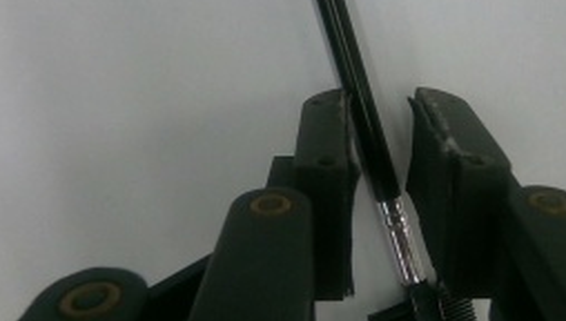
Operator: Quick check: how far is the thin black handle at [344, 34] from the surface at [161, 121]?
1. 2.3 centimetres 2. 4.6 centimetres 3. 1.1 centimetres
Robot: 2
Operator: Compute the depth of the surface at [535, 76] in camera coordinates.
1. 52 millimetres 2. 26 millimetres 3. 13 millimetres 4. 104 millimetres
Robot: 4
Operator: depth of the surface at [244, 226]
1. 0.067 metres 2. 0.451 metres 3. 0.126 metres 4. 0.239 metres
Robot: 1
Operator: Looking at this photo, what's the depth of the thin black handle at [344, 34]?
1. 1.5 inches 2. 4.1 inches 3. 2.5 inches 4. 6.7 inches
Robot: 2
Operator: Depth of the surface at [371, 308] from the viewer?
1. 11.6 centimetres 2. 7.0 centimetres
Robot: 1
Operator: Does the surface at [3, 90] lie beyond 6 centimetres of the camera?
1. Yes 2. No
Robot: 1
